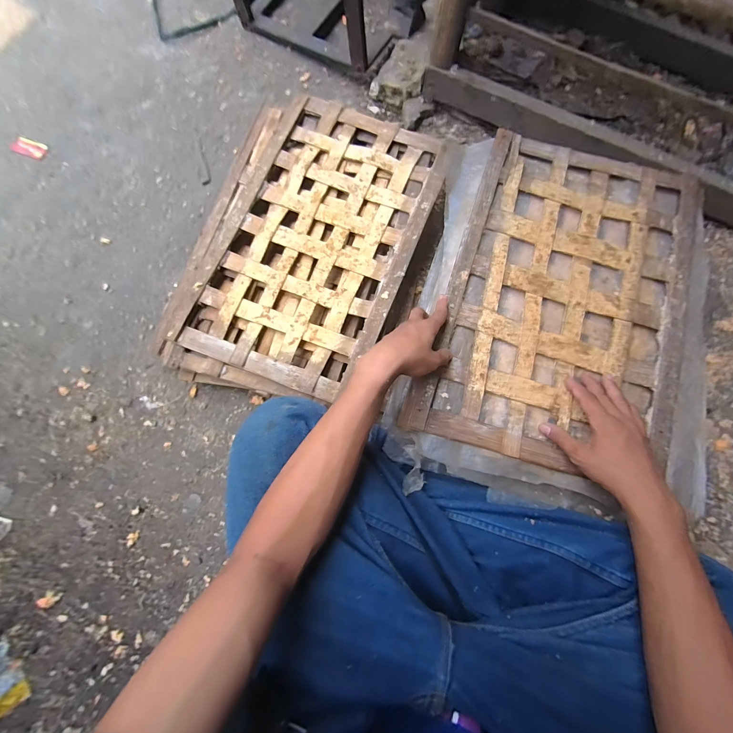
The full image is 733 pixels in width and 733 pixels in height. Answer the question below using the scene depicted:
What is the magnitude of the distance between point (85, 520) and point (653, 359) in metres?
0.932

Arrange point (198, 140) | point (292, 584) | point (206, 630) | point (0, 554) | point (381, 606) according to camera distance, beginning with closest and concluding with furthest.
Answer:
point (206, 630) < point (292, 584) < point (381, 606) < point (0, 554) < point (198, 140)

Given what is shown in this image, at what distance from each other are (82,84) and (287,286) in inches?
31.40

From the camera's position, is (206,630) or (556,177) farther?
(556,177)

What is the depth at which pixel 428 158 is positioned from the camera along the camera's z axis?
0.605 metres

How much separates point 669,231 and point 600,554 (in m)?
0.509

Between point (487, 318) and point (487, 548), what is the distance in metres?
0.319

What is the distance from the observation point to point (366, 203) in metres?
0.590

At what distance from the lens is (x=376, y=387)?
351 mm

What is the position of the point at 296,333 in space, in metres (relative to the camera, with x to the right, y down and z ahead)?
(-0.114, -0.053, 0.516)

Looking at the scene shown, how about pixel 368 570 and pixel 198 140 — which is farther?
pixel 198 140

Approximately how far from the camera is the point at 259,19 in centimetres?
77.0

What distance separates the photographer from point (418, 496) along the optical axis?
1.440ft

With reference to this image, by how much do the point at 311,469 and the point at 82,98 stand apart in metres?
1.051

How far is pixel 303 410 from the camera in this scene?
1.225ft

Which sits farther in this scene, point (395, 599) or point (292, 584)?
point (395, 599)

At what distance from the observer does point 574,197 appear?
1.719 feet

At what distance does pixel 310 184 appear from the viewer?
591 millimetres

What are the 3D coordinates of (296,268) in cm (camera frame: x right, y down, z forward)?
(-12.5, -17.5, 56.8)

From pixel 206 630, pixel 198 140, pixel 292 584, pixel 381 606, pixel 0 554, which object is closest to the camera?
pixel 206 630

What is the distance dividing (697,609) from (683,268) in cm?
46.0

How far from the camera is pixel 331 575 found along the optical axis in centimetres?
34.7

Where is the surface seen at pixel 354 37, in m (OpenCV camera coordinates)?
(-0.023, -0.659, 0.636)
